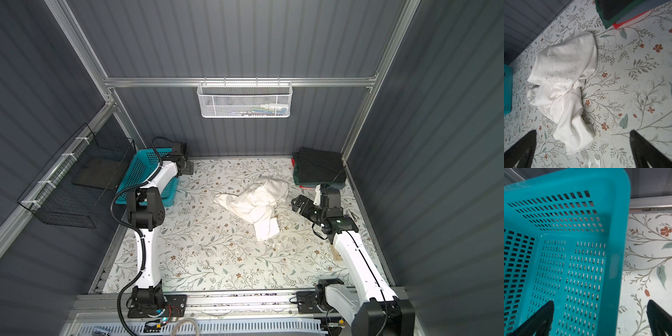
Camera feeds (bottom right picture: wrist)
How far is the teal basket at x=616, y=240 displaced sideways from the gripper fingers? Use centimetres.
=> Right 1.4 centimetres.
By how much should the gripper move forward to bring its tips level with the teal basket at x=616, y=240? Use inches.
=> Approximately 0.3 inches.
